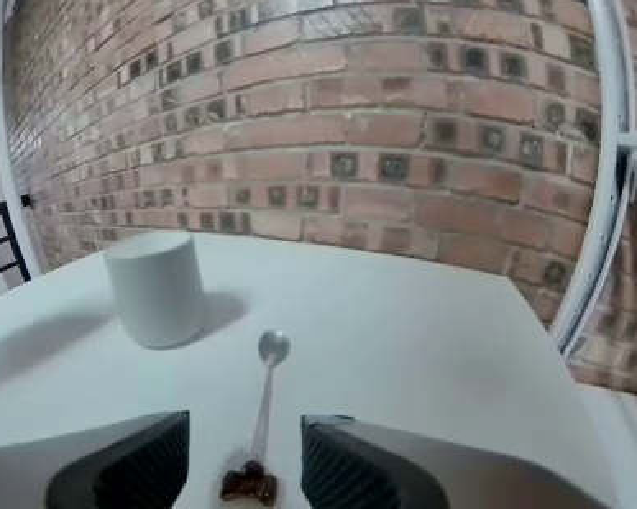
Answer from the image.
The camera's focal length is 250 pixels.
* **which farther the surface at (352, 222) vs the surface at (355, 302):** the surface at (352, 222)
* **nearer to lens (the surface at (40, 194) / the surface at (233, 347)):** the surface at (233, 347)
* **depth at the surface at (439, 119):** 0.38 meters
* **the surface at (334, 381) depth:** 0.18 meters
